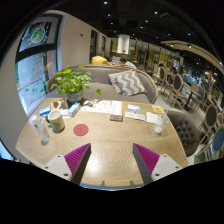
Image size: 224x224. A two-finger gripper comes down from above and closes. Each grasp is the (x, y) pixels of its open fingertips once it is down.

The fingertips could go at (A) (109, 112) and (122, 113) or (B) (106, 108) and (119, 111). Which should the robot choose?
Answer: A

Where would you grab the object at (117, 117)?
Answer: [[109, 110], [122, 111]]

